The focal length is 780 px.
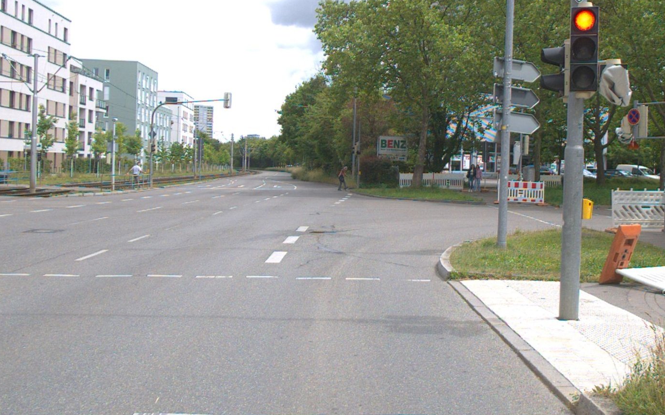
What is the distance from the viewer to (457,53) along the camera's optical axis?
39123mm

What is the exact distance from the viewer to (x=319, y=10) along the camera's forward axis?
44.4 m

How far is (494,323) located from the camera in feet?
26.0

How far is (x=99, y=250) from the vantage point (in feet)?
46.8

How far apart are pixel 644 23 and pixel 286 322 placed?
3490 cm

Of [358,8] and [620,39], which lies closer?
[620,39]

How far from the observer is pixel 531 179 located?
139 ft

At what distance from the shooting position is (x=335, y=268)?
39.6 feet

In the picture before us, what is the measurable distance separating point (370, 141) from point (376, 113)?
22.3ft

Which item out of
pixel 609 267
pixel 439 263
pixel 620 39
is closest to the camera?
pixel 609 267

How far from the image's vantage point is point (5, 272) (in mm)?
11266

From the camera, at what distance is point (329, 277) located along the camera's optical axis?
11162 mm

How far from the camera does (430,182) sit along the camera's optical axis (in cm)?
4920

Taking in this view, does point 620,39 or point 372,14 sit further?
point 372,14

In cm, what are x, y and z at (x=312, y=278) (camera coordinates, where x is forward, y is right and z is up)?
(1099, -28, -95)

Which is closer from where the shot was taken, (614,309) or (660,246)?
(614,309)

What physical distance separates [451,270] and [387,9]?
122ft

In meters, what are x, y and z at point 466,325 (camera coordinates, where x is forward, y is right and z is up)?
(7.87, 1.36, -1.14)

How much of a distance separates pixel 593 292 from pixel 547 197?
29430mm

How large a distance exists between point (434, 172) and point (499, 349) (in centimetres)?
4269

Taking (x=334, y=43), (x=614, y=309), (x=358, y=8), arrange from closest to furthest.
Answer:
(x=614, y=309)
(x=334, y=43)
(x=358, y=8)

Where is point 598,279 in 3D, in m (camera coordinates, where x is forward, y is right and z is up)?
(10.94, 3.77, -0.97)

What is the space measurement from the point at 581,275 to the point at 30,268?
806cm
